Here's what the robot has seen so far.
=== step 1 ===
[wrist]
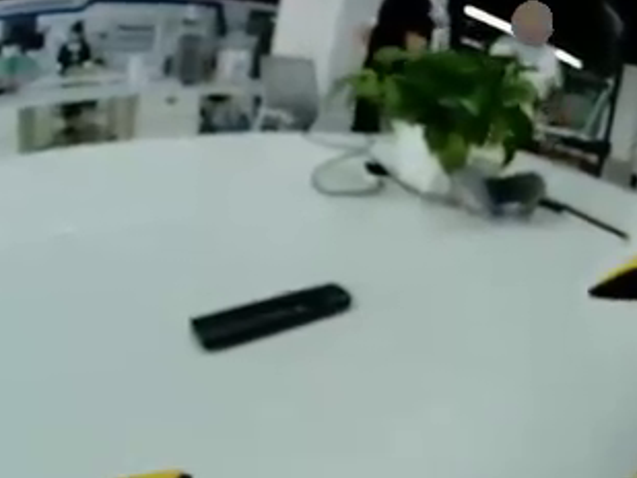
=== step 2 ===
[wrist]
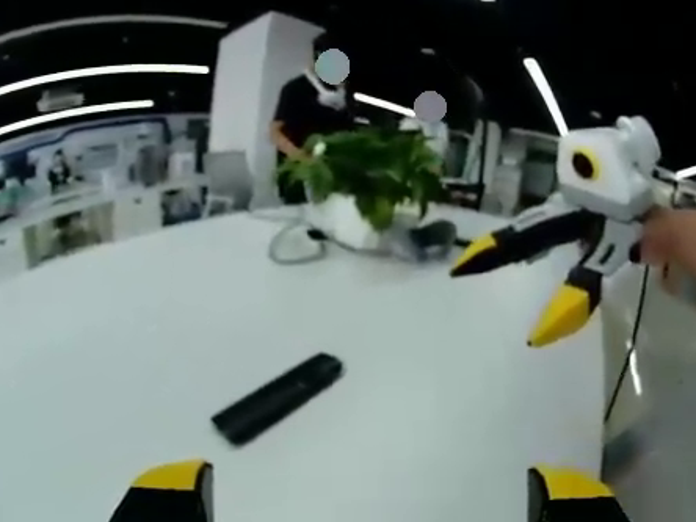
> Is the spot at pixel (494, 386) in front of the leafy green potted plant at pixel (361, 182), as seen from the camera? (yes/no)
Yes
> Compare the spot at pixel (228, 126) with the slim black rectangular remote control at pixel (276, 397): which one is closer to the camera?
slim black rectangular remote control at pixel (276, 397)
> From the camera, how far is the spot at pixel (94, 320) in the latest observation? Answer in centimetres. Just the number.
41
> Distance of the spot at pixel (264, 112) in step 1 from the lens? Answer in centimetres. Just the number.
226
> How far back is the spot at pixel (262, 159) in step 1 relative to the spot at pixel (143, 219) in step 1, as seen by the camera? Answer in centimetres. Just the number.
37
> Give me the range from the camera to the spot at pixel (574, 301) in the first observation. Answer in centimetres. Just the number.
45
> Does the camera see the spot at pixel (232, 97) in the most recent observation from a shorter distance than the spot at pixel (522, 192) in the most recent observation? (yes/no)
Yes
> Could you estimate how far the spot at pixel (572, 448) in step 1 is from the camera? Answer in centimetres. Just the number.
25
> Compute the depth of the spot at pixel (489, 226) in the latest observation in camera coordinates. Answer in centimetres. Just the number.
121
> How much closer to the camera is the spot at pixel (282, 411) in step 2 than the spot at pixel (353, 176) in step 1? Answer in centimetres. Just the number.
59
